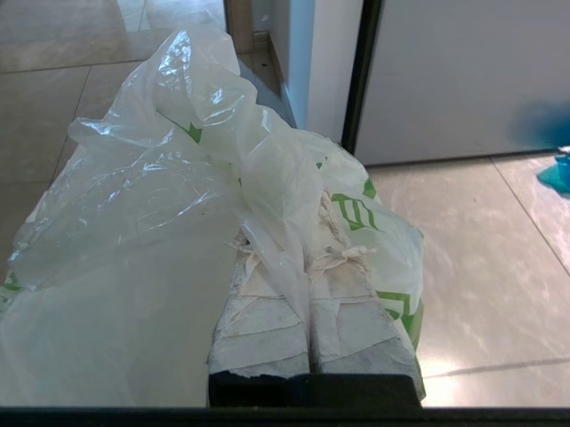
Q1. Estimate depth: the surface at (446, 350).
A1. 29.6 in

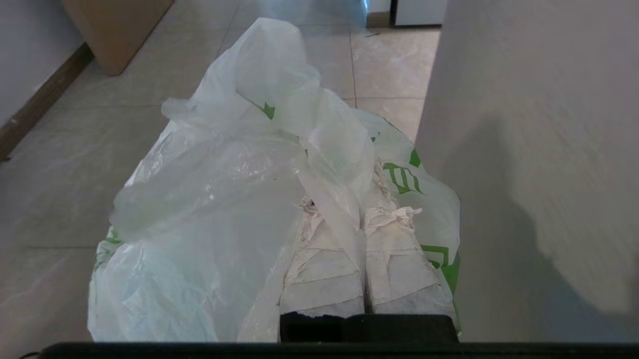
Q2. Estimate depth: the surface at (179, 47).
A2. 60.5 in

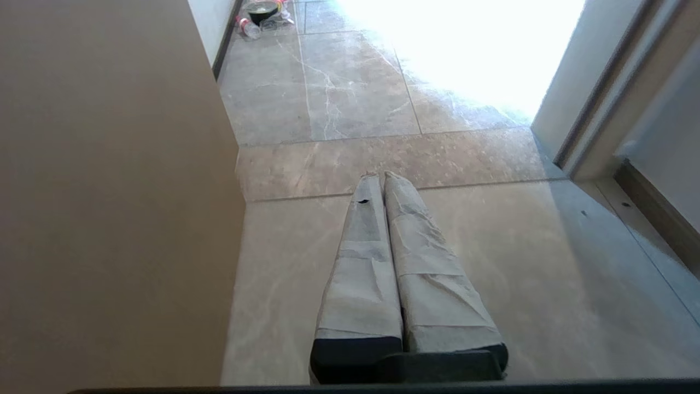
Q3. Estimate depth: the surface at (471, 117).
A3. 49.3 in

